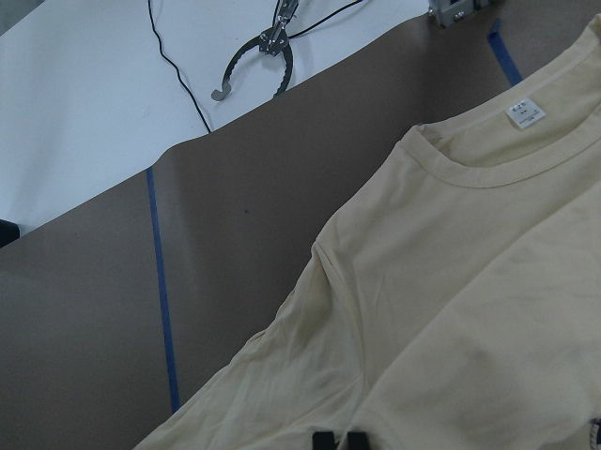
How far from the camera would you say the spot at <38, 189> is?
Close to 80.0 cm.
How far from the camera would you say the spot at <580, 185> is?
Close to 32.1 cm.
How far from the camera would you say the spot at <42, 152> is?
Close to 83.1 cm.
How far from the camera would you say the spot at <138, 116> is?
Close to 73.6 cm.
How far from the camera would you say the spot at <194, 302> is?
Close to 44.7 cm.
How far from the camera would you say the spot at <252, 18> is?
Close to 68.3 cm.
